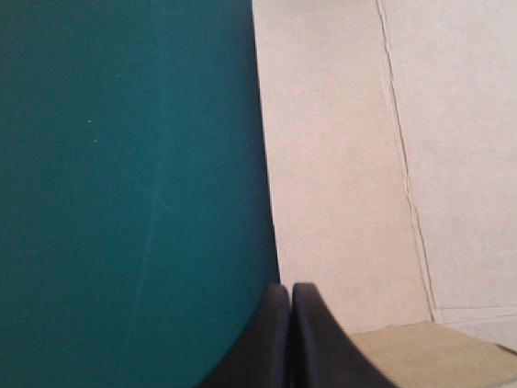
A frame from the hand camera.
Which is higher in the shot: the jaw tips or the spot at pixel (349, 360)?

the jaw tips

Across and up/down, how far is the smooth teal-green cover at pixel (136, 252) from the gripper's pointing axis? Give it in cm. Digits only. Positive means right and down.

[-9.9, 6.9]

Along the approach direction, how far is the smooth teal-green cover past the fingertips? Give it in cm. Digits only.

17.0

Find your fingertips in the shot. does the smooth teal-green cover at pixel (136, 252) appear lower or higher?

higher

